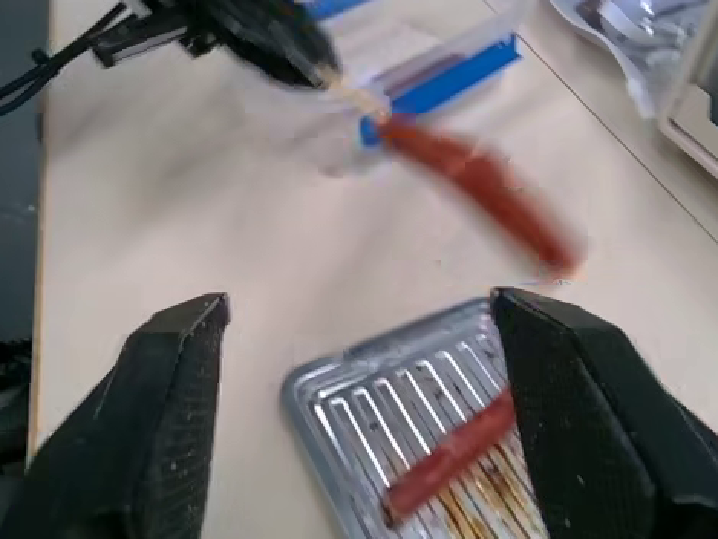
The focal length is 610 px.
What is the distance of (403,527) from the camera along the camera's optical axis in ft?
0.863

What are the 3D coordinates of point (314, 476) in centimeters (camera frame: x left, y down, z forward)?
(2.1, 9.6, 28.0)

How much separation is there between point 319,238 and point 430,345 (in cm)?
10.1

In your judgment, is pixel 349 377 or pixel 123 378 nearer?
pixel 123 378

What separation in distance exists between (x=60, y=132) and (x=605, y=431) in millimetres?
472

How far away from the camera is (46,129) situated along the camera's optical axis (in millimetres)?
451

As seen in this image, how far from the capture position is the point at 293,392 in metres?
0.297

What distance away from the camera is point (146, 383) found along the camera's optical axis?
68 mm

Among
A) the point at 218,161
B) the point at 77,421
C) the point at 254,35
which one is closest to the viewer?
the point at 77,421

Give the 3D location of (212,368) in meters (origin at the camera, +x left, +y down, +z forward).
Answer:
(0.022, 0.015, 0.092)

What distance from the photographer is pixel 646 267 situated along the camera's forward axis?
35.9 centimetres

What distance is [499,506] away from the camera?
270 millimetres

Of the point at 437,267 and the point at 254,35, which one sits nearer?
the point at 254,35

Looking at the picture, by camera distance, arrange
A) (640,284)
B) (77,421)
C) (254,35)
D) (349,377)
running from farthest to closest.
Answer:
(640,284) → (349,377) → (254,35) → (77,421)

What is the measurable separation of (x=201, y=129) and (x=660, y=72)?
1.074 feet

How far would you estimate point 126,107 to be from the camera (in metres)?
0.463

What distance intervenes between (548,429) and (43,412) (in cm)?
28.9

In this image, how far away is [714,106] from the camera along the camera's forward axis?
1.183 ft

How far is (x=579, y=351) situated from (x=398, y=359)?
0.242 metres

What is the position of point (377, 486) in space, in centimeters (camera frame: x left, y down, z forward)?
(-0.8, 9.7, 27.3)

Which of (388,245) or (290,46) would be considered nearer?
(290,46)

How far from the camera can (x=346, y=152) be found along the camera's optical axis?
423 millimetres

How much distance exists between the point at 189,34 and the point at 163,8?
1.7 cm
